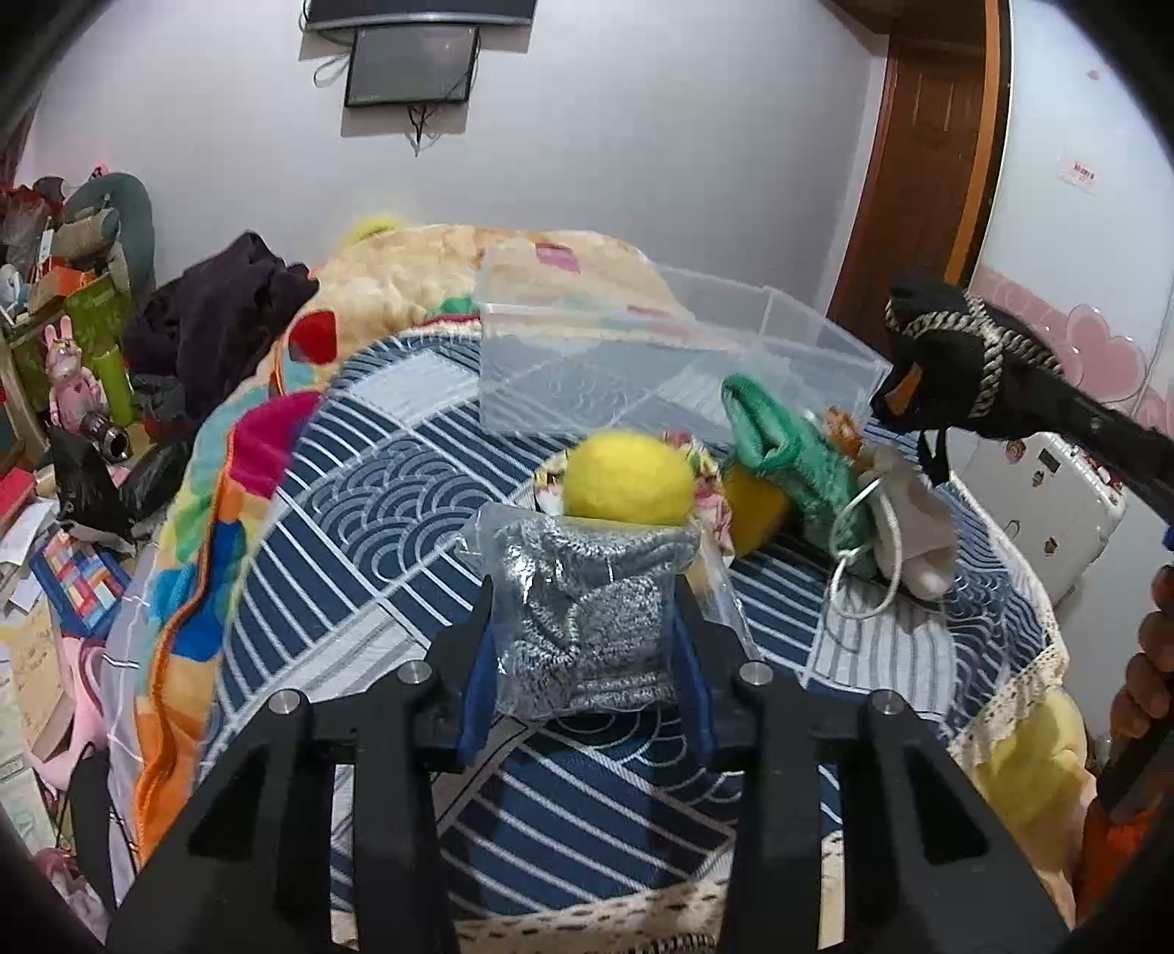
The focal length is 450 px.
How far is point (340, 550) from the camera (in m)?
0.163
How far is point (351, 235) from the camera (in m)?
1.213
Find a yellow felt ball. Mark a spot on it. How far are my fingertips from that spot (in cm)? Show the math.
Where the fingertips would meet: pixel (587, 593), depth: about 13.1 cm
Yellow felt ball: pixel (621, 475), depth: about 15.3 cm
Ahead = object depth - fingertip depth = 15.3 - 13.1 = 2.2 cm
Right of the fingertips: about 1.2 cm
Down from the fingertips: about -3.5 cm
Total distance = sqrt(ahead^2 + right^2 + down^2) = sqrt(2.2^2 + 1.2^2 + (-3.5)^2) = 4.3 cm
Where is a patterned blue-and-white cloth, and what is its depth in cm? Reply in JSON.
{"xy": [577, 809], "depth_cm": 10.3}
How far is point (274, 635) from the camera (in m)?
0.127
